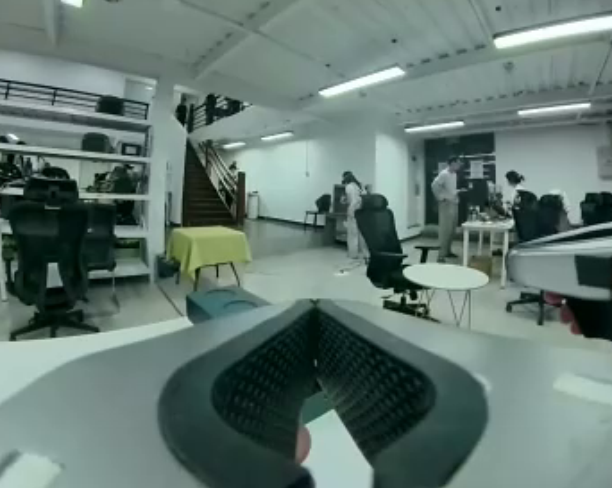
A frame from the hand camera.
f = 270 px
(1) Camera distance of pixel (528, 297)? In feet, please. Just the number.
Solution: 7.7
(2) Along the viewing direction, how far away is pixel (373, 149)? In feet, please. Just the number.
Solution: 15.9
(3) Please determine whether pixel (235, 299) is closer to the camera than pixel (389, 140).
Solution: yes
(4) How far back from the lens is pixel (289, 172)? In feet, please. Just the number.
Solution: 20.4
